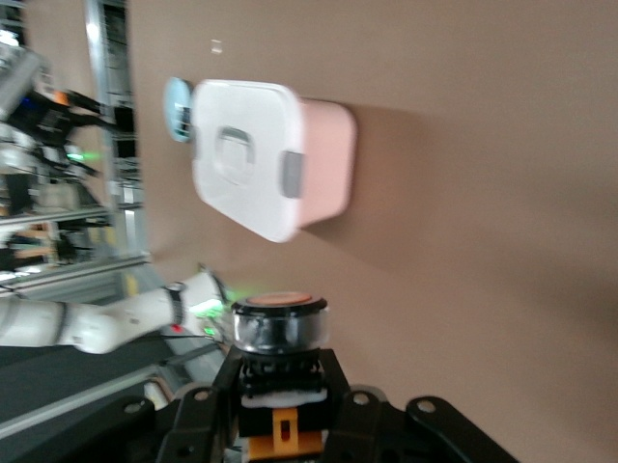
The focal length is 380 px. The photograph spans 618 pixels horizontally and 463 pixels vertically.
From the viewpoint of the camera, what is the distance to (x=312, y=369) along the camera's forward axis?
0.437 feet

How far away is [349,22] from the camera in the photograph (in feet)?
1.899

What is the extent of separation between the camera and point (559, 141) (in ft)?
1.304

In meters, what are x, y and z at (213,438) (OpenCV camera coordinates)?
(-0.025, 0.053, 0.095)

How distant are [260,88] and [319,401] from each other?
520mm

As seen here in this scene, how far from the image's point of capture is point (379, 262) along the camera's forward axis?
2.039 ft

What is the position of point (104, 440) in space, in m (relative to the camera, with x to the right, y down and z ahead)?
(-0.054, 0.055, 0.098)

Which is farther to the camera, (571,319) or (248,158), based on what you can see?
(248,158)

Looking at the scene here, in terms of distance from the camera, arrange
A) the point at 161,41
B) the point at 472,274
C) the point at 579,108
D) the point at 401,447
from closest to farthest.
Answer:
the point at 401,447, the point at 579,108, the point at 472,274, the point at 161,41

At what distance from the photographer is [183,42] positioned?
1025mm

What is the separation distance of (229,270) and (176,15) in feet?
2.391

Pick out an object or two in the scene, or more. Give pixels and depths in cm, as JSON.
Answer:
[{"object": "switch", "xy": [280, 387], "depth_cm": 12.4}]

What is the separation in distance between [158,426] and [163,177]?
1.348 metres

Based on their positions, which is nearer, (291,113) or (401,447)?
(401,447)

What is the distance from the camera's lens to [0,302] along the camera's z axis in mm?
833

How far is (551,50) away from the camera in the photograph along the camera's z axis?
1.271 feet

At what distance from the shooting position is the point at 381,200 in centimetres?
59.5

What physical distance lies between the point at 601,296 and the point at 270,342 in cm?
42.3
